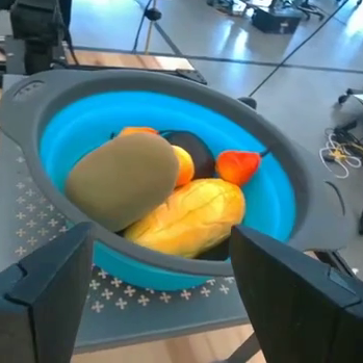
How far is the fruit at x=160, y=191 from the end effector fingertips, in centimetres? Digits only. 8.6
